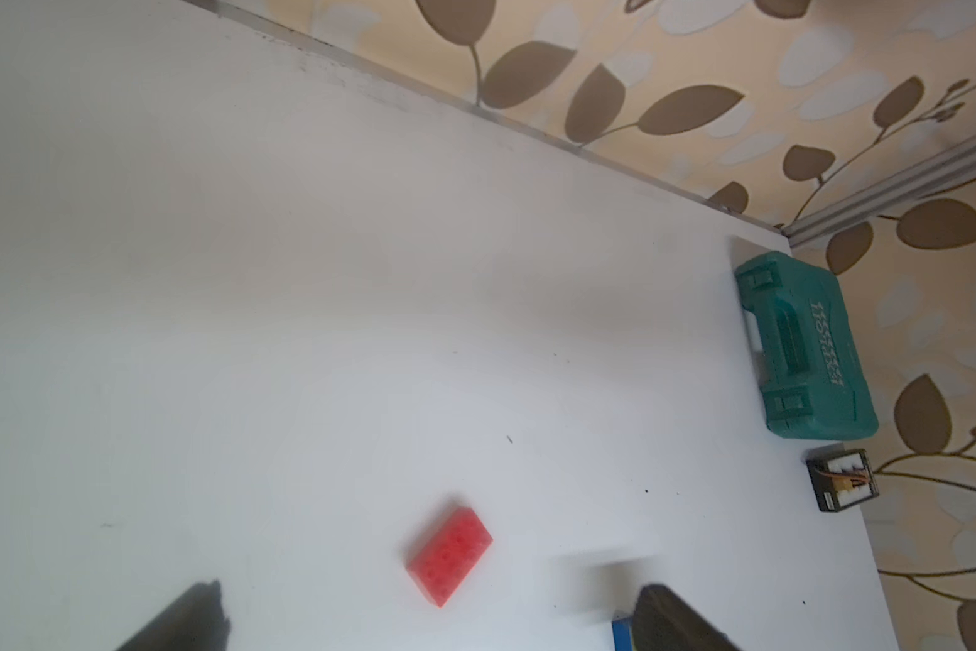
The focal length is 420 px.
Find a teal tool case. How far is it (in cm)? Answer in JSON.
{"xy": [815, 388], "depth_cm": 54.0}
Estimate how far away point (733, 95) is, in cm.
49.7
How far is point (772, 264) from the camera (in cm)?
58.2
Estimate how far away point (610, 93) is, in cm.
48.5
